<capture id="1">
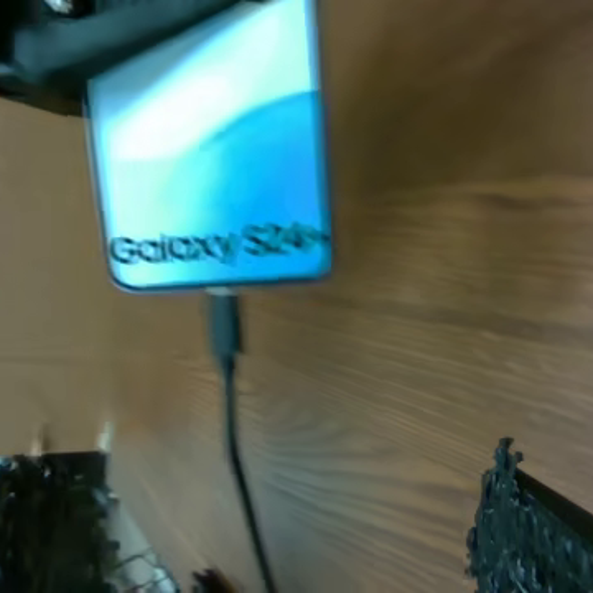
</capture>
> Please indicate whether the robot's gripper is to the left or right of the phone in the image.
right
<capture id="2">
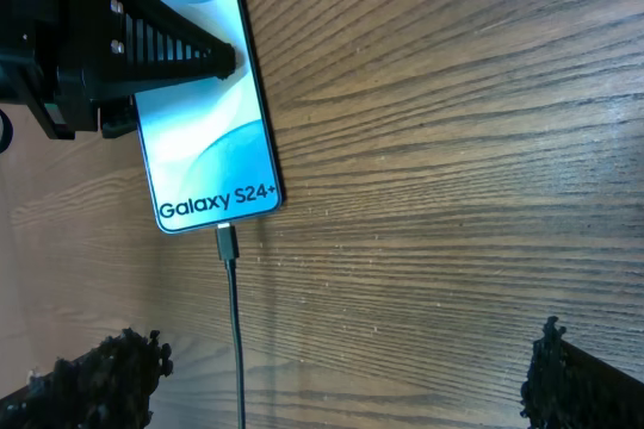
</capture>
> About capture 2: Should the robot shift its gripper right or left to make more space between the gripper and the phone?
right
